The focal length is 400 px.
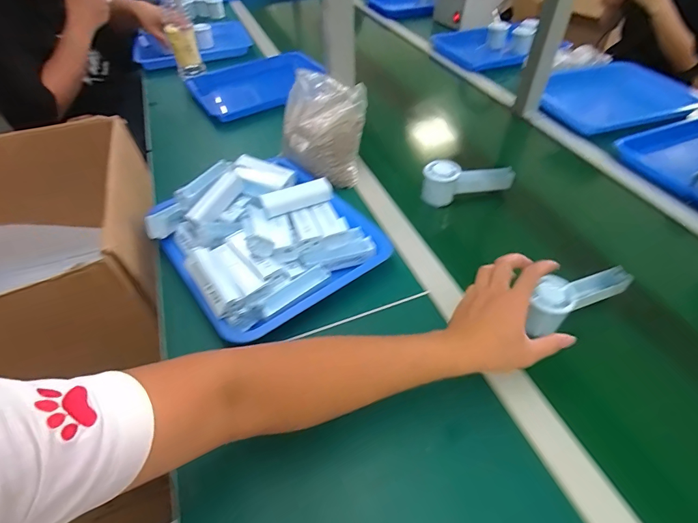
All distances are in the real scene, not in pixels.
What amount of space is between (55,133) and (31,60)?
19.11 inches

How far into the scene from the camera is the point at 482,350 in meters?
0.40

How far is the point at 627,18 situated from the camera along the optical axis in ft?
4.64

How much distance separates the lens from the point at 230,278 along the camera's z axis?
1.650 feet

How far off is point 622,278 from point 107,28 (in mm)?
1371

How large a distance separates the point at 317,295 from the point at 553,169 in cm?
116.3

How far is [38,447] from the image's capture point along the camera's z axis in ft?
0.69

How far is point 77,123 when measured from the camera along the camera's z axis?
2.258 feet

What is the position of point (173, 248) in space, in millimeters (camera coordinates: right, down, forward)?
(-253, -19, 574)

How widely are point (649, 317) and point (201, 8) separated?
1.66 meters

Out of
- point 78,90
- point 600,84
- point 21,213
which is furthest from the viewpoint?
point 78,90

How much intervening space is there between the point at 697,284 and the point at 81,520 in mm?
1302

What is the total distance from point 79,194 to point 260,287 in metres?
0.53

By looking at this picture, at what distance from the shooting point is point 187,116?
38.52 inches

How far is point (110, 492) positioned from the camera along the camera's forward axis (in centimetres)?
24.6

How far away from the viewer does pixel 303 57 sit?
1.08 metres

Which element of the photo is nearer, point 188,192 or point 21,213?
point 188,192

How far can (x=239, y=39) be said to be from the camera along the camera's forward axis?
50.03 inches

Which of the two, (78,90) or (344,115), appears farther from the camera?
(78,90)

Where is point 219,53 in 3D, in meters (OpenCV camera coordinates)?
(-0.387, -0.621, 1.186)

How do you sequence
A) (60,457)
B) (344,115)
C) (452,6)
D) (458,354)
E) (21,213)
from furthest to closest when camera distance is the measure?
(452,6)
(21,213)
(344,115)
(458,354)
(60,457)

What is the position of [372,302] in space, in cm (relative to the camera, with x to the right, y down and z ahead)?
(3.2, 5.7, 55.5)

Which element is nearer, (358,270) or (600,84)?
(358,270)
